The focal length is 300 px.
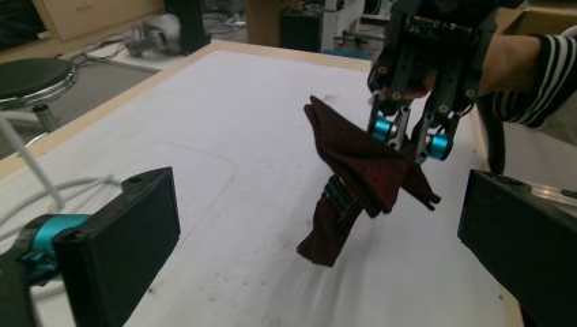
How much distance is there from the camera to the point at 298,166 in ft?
1.138

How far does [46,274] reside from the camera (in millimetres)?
65

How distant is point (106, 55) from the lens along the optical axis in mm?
2296

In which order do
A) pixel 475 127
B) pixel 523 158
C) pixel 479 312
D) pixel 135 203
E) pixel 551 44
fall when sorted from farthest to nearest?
pixel 523 158
pixel 475 127
pixel 551 44
pixel 479 312
pixel 135 203

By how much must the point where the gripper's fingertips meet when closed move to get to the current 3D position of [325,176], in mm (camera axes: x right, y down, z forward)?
(32, 7, 221)

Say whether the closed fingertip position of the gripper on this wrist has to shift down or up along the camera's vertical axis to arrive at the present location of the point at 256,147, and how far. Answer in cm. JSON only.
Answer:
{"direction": "up", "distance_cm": 2.7}

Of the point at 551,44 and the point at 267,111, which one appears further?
the point at 267,111

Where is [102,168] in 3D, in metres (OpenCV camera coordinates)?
(-0.218, 0.005, 0.344)

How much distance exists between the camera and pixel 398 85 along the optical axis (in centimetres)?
20.2

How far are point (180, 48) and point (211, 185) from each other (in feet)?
7.317

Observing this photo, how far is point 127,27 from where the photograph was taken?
275.8cm

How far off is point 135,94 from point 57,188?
262 mm

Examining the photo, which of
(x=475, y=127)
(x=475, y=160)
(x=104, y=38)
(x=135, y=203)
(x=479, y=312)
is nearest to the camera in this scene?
(x=135, y=203)

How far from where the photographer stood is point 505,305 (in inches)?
8.86

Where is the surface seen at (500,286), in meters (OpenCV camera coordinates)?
(0.171, 0.100, 0.237)

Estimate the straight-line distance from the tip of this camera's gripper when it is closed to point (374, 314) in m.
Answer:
0.159

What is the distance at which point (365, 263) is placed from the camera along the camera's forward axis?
252 mm

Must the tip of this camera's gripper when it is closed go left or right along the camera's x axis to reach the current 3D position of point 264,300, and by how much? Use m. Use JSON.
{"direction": "left", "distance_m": 0.028}

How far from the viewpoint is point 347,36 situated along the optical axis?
250.6 cm

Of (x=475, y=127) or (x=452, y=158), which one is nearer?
(x=452, y=158)

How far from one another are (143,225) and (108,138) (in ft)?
1.252

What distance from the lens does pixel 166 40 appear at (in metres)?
2.145

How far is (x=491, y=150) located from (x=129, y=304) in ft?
1.352

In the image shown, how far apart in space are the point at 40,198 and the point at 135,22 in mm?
3112

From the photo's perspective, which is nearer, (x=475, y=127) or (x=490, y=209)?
(x=490, y=209)

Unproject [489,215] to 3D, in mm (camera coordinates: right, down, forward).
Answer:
(55, 14, 81)

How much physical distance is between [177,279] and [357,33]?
8.786ft
